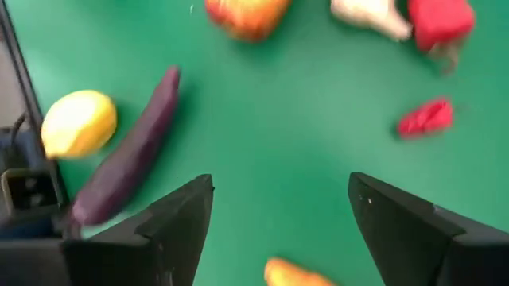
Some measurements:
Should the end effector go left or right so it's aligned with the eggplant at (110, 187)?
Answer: left
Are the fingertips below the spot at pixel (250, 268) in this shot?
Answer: no
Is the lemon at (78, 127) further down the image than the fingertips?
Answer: no
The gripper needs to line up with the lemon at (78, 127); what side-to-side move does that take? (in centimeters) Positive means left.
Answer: +16.7
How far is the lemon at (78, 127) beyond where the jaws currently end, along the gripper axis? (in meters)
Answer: 0.122
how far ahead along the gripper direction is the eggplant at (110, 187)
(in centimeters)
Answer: 10.5
